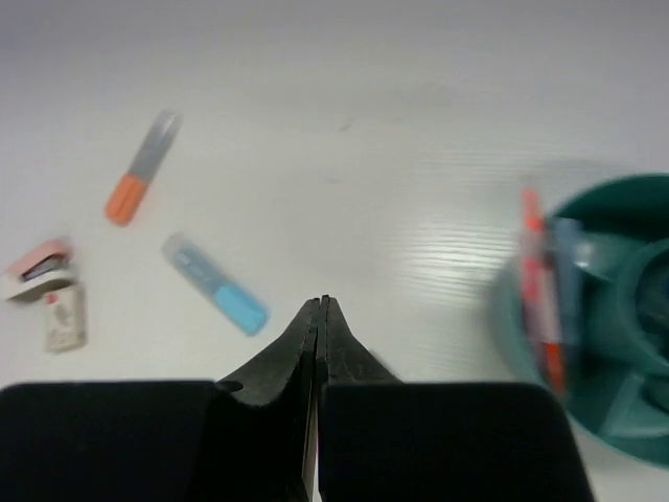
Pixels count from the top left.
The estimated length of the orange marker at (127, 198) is 123mm.
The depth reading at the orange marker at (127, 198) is 379mm.
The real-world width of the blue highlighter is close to 22mm.
